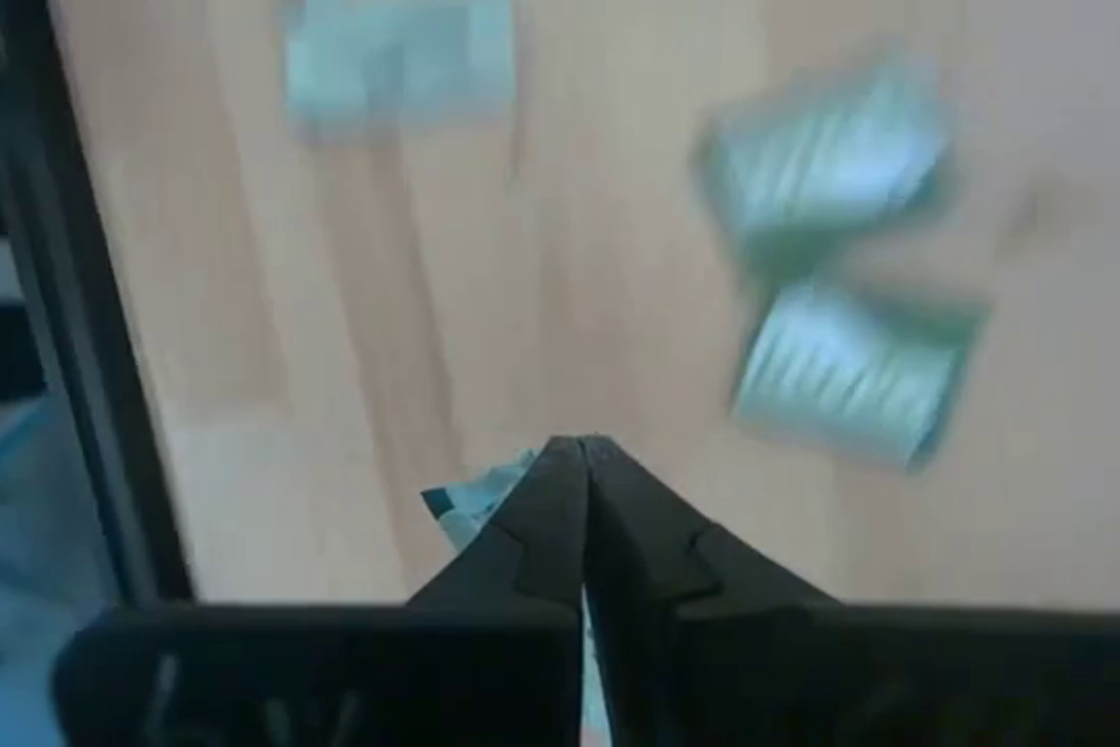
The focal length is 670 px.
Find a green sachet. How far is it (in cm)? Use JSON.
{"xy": [859, 353], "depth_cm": 16.0}
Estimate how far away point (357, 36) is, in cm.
17.3
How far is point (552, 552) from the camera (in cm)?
6.8
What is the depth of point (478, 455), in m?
0.183
